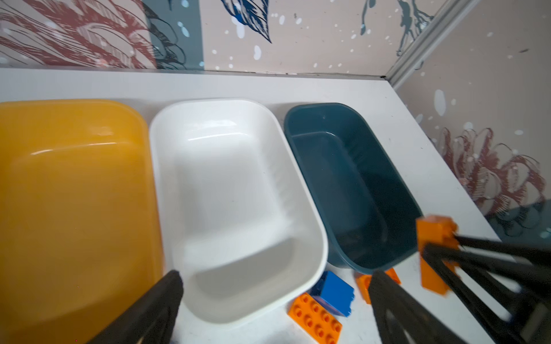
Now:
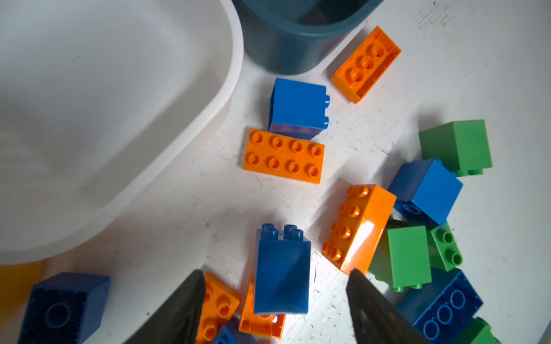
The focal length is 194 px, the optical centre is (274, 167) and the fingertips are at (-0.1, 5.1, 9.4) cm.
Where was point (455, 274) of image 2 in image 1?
out of view
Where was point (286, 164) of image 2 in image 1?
[316, 327]
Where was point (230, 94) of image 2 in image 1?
[318, 278]
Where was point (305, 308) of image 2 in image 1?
out of view
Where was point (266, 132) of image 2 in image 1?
[310, 297]
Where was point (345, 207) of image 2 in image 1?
out of view
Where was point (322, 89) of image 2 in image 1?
[352, 289]
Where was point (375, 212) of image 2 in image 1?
out of view
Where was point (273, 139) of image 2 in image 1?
[313, 304]
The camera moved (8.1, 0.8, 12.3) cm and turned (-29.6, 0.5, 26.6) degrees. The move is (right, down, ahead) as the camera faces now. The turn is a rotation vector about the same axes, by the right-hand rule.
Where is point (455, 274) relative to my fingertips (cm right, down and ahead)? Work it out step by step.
In image 1: out of view, so can't triangulate
Estimated depth: about 15.5 cm
Right of the camera: about 14.5 cm
Down from the camera: about 8.0 cm
From the fingertips = (right, down, depth) - fingertips = (14.5, 8.0, 15.5) - (-0.1, 5.1, 9.4) = (14.6, 2.9, 6.1) cm
Would the fingertips close on that exact spot? no
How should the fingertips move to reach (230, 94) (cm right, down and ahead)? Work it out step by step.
In image 1: (318, 278)
Lens distortion: small
Without the rotation = (318, 278) rotated by (29.6, -0.5, -26.6) degrees = (330, 144)
Shift in x = 330 - 230 = 100 px
Pixels from centre = 330 - 274 = 56 px
Depth = (focal length * move right - pixels from centre * move ahead) / shift = (194 * 8.1 - 56 * 12.3) / 100 = (1571.4 - 688.8) / 100 = 882.6 / 100 = 8.8 cm
Right of the camera: about -2.0 cm
Down from the camera: about -3.1 cm
From the fingertips = (right, down, depth) - fingertips = (-2.0, -3.1, 8.8) - (-0.1, 5.1, 9.4) = (-1.9, -8.2, -0.6) cm
Would the fingertips close on that exact spot? no
